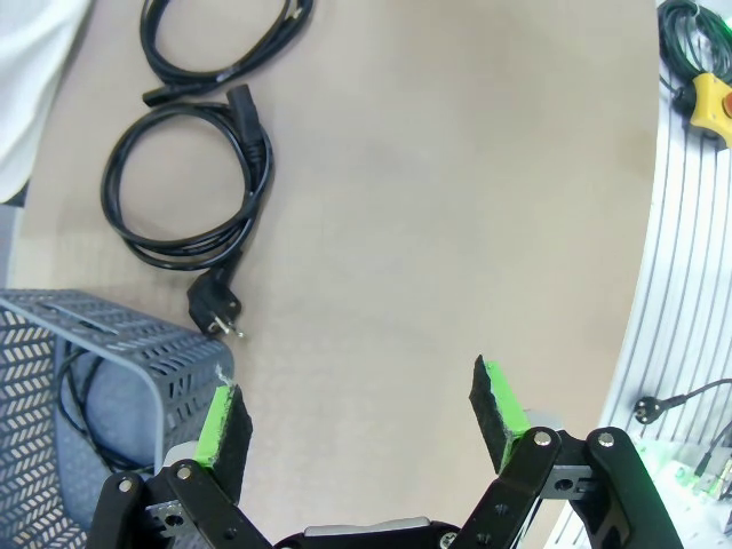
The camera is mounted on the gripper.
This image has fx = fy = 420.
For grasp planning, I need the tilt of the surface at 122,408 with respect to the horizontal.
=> 1 degree
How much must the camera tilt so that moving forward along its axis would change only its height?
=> 5 degrees
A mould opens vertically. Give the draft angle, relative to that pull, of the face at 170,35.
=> 90 degrees
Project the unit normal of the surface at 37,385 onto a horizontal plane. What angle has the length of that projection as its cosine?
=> 2 degrees
